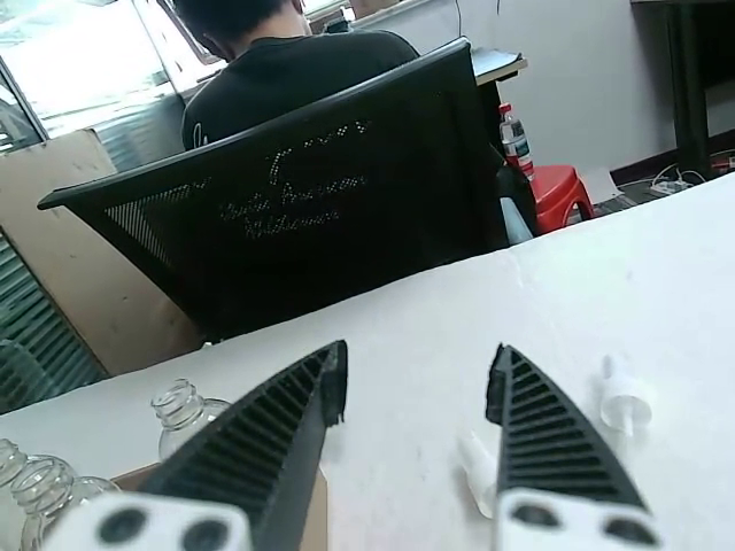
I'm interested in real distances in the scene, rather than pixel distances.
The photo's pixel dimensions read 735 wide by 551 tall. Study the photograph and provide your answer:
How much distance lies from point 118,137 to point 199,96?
1.057 meters

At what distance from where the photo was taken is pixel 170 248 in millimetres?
603

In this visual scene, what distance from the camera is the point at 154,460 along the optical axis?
1.235ft

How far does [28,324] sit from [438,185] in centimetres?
98.4

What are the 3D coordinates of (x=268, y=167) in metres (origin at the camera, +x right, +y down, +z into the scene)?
(-0.110, -0.109, 0.522)

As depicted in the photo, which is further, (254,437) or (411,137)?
(411,137)

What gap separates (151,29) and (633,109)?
216.6 cm

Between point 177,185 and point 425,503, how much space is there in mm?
401

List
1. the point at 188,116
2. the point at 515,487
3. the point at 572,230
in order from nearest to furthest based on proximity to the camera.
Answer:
the point at 515,487 < the point at 572,230 < the point at 188,116

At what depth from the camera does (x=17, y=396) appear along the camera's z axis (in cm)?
103.7

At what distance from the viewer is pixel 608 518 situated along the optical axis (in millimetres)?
74

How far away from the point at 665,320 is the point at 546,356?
7.7 centimetres

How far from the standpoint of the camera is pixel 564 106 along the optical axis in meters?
2.322

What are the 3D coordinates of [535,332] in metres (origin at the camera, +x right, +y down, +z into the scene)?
(0.111, 0.040, 0.363)

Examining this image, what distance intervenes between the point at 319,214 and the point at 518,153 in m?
1.091

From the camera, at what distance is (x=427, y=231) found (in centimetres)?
64.8

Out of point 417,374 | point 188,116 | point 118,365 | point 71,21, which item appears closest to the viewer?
point 417,374

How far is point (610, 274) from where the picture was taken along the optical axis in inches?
15.43

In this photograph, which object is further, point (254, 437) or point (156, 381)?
point (156, 381)

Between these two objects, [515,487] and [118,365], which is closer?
[515,487]

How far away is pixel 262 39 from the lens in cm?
84.1

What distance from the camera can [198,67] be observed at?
2598mm

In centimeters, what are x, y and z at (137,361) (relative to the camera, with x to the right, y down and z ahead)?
(-64.5, 22.9, 139.4)
